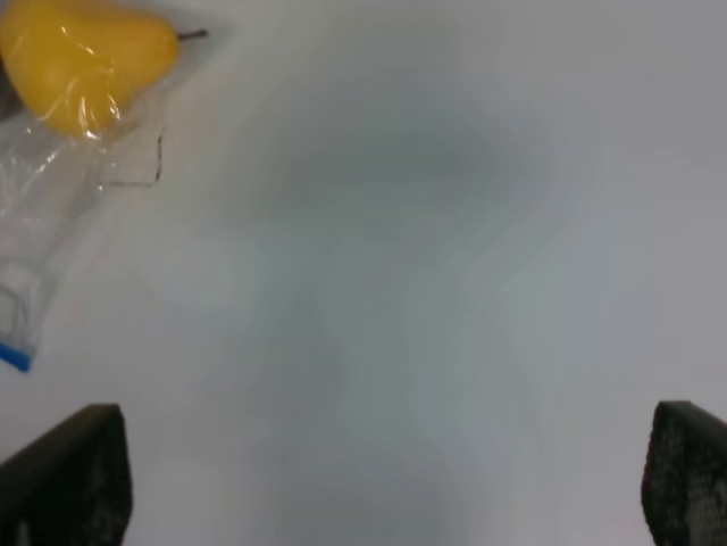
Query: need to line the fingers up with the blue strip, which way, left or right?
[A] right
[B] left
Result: [B]
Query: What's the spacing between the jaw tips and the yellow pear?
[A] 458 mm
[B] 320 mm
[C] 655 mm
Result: [B]
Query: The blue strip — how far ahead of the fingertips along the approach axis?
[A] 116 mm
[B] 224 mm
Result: [B]
